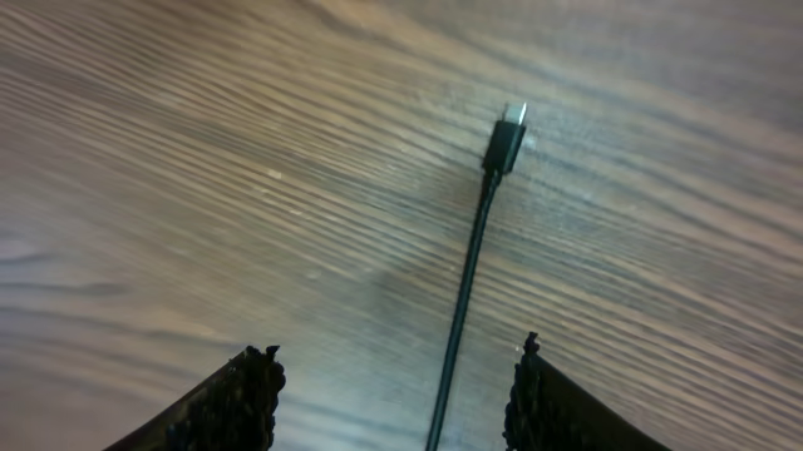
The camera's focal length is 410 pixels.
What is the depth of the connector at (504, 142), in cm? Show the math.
Real size: about 2.9 cm
Edge pixels: (495, 172), (517, 106)
Size in the image = sqrt((517 - 495)^2 + (172 - 106)^2) = 70 px
Distance = focal length * real size / size in the image = 410 * 2.9 / 70 = 17.0 cm
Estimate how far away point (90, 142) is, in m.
0.204
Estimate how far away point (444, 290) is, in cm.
17.4
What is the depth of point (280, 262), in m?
0.187
